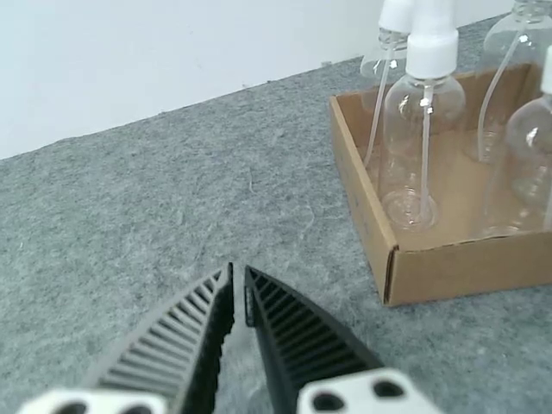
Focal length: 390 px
Input: How far does the camera sit from pixel x=80, y=362? In centimetres, please. A rough figure will do. Reply in plain English.
Output: It's 22 centimetres away.
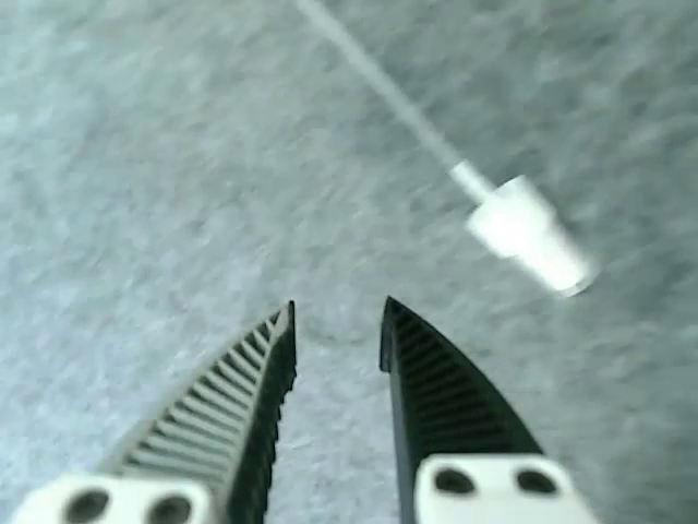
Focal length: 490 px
Input: How far does the camera sit from pixel x=690, y=475? In centimetres, please. A rough figure will do. Reply in plain English.
Output: It's 19 centimetres away.
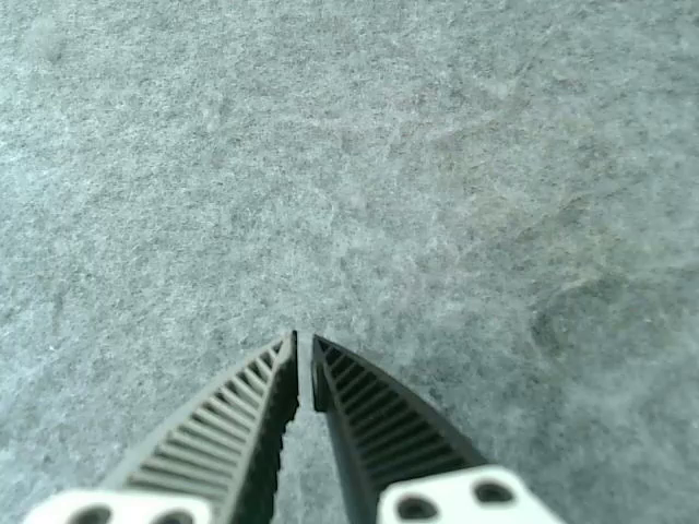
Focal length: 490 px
Input: How far does the camera sit from pixel x=418, y=176? In centimetres, please. A rough figure will do. Reply in plain English.
Output: It's 20 centimetres away.
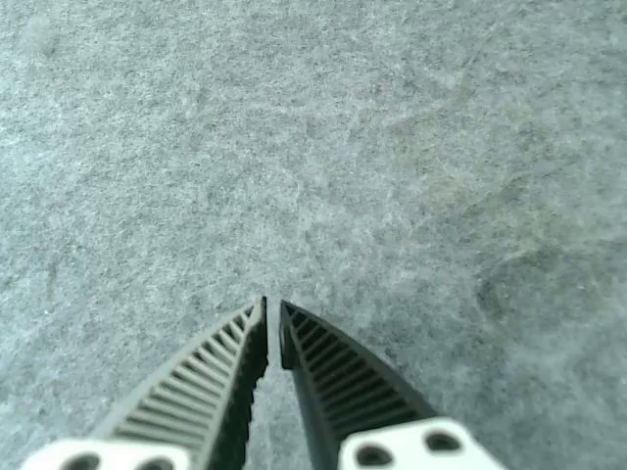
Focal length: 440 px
Input: How far does the camera sit from pixel x=323, y=123? In centimetres, please. A rough figure will do. Reply in plain English.
Output: It's 21 centimetres away.
